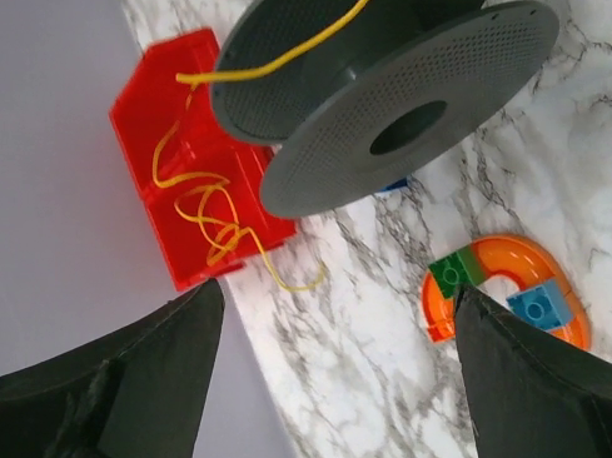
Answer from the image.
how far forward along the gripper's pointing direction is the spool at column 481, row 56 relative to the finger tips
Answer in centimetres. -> Something like 14.6 cm.
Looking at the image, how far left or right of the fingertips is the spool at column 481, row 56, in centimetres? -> Should be 6.8 cm to the right.
